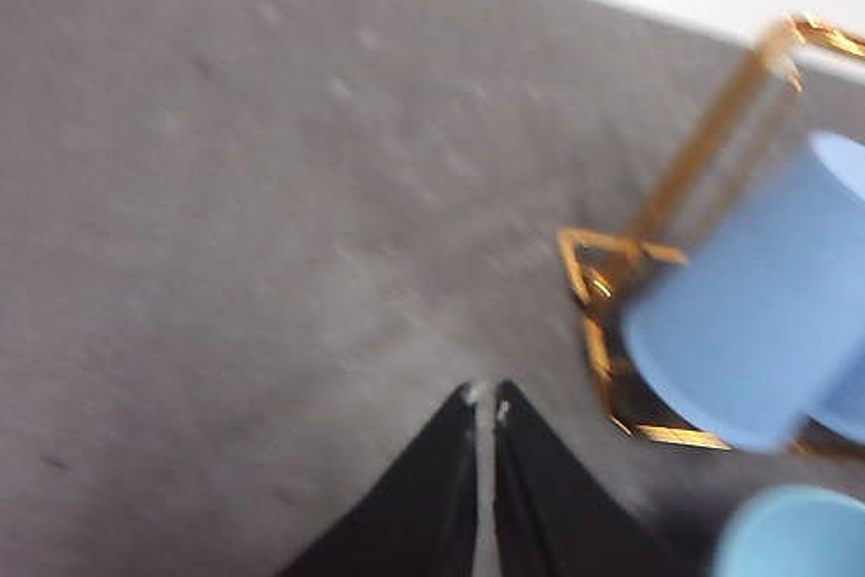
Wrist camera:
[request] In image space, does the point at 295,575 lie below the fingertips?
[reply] yep
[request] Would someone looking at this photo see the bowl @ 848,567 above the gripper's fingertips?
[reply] nope
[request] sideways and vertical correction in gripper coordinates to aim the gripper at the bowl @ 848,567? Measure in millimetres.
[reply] 135 right / 156 down
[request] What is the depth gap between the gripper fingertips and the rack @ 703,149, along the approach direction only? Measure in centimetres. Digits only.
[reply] 22
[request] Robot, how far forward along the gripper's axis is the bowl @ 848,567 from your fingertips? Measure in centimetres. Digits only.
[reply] 13
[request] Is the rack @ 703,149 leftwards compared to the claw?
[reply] nope
